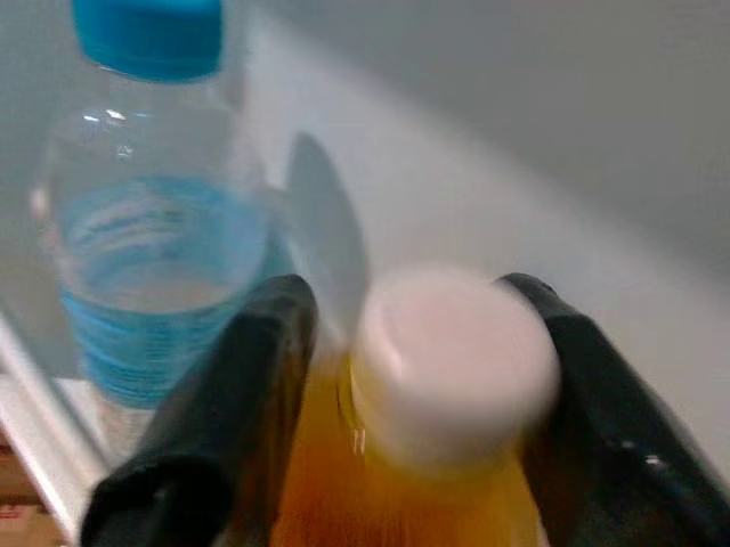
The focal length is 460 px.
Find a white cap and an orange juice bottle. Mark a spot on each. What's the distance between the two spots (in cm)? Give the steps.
White cap: at (454, 373), depth ≈ 6.3 cm
Orange juice bottle: at (404, 462), depth ≈ 6.8 cm
Offset in the image plane ≈ 1.6 cm
Depth offset = 6.8 − 6.3 = 0.5 cm
Straight-line distance = √(offset in the image plane² + depth offset²) = √(1.6² + 0.5²) = 1.7 cm
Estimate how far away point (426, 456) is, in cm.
6.6
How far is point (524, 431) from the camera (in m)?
0.063
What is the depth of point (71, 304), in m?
0.114
